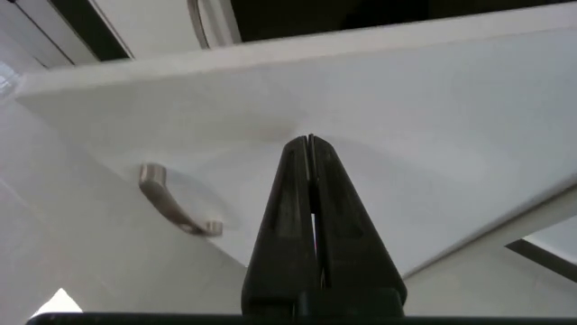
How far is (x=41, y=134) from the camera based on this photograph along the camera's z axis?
4.164 feet

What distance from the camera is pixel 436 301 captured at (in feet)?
2.460

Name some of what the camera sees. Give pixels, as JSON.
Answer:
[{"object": "handle", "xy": [173, 205]}]

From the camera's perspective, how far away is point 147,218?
3.226ft

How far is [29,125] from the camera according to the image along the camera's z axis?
1.313 meters
